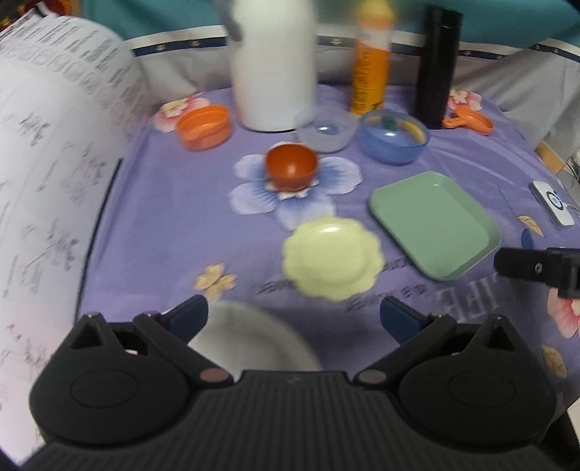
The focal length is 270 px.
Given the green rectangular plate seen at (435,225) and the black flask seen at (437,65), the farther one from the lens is the black flask.
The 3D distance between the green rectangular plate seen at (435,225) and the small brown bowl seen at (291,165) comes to 19 centimeters.
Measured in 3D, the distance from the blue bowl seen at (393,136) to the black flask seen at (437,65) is 16 centimeters.
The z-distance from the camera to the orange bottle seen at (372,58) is 32 centimeters.
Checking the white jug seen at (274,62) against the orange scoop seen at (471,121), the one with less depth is the white jug.
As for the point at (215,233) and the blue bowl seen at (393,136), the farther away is the blue bowl seen at (393,136).
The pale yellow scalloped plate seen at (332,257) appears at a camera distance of 26 centimeters.
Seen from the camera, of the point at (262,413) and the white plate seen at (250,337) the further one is the white plate seen at (250,337).
